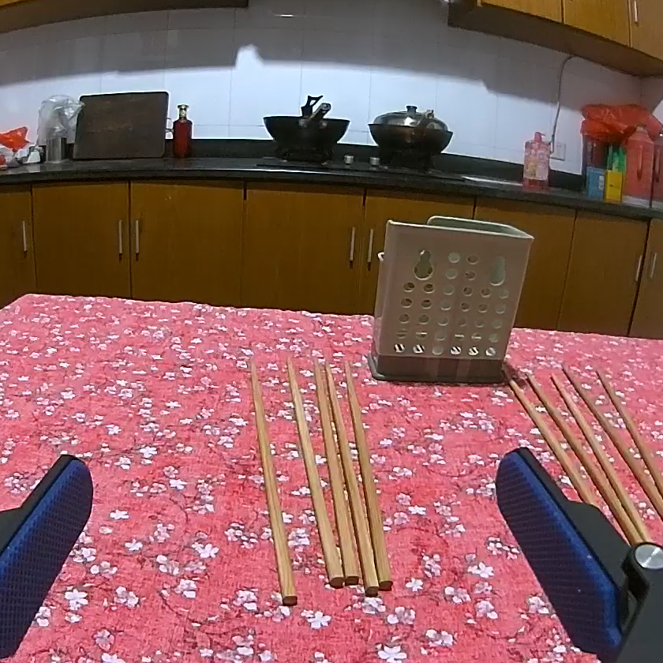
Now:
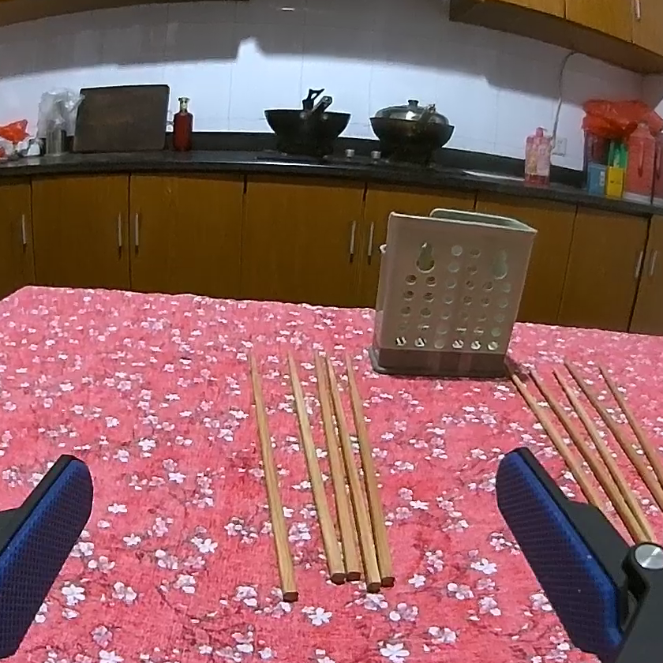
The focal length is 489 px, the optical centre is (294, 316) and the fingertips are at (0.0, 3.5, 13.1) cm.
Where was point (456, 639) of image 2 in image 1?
[453, 642]
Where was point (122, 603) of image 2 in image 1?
[124, 607]
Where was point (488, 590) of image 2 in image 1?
[485, 594]
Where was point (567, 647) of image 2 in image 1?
[563, 650]
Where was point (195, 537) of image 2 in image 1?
[196, 543]
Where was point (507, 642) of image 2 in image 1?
[504, 644]
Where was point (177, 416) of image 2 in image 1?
[177, 423]
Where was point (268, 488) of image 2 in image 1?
[268, 494]
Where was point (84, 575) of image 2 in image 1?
[87, 580]
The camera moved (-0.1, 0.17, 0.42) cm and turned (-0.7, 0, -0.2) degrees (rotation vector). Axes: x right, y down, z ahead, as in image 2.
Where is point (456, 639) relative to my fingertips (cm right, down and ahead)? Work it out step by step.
Match in image 1: (453, 642)
Lens distortion: too large to triangulate
Estimated depth ≈ 17.5 cm
Right of the camera ≈ 7.3 cm
Down from the camera ≈ 14.5 cm
From the fingertips = (right, down, depth) - fingertips = (7.3, 14.5, 17.5) - (0.0, 3.5, 13.1) = (7.3, 11.0, 4.4) cm
Is that point where the fingertips would close? no
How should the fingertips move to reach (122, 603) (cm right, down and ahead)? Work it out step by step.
Match in image 1: (124, 607)
Lens distortion: too large to triangulate
Estimated depth ≈ 18.5 cm
Right of the camera ≈ -7.9 cm
Down from the camera ≈ 13.1 cm
From the fingertips = (right, down, depth) - fingertips = (-7.9, 13.1, 18.5) - (0.0, 3.5, 13.1) = (-7.9, 9.6, 5.4) cm
Is that point where the fingertips would close? no
